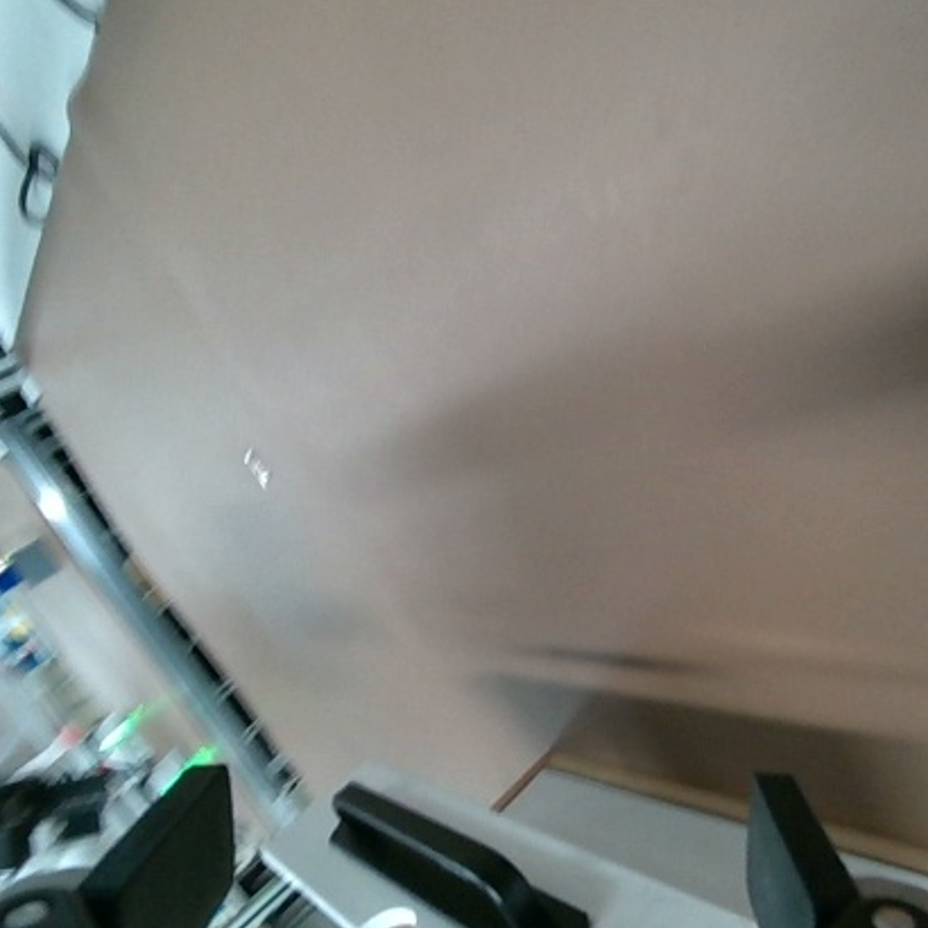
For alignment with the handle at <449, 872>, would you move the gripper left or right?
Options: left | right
left
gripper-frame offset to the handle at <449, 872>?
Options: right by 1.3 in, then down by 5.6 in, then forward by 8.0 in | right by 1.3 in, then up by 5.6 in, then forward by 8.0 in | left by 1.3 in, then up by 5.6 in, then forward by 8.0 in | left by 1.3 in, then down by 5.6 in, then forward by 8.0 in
left by 1.3 in, then down by 5.6 in, then forward by 8.0 in
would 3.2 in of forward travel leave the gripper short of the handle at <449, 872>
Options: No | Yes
Yes
